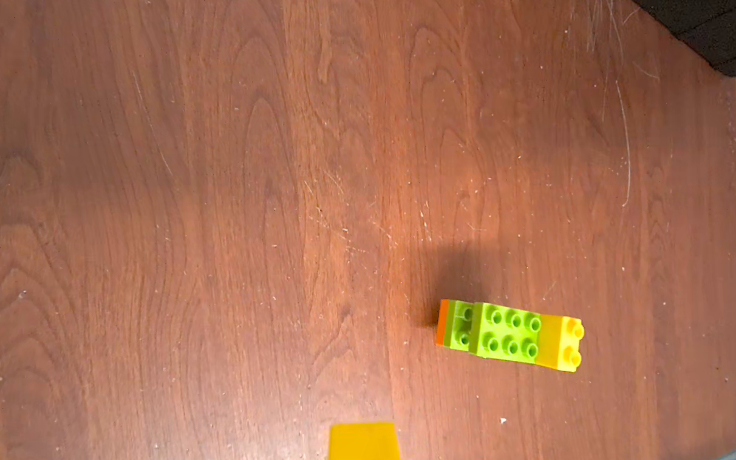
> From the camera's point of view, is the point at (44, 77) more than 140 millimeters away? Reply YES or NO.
YES
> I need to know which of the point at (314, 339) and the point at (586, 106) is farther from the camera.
the point at (586, 106)
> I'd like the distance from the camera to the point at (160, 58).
about 263 millimeters
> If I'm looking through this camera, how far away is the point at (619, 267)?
about 404 millimeters
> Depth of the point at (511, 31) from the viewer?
about 373 millimeters
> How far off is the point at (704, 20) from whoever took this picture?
about 429 millimeters
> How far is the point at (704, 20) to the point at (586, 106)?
about 154 millimeters
